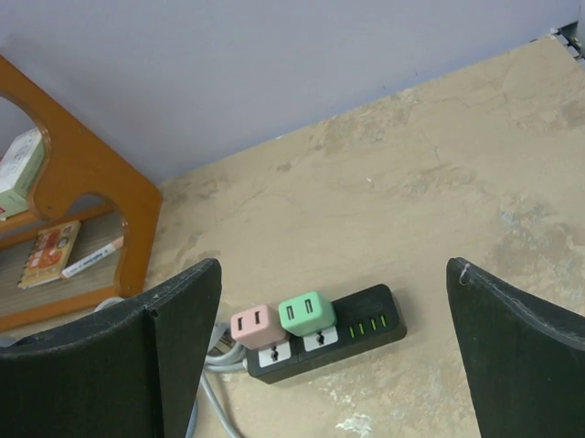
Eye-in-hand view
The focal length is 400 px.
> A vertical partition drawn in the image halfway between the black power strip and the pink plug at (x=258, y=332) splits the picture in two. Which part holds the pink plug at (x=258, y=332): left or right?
left
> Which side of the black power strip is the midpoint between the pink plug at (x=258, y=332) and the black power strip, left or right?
left
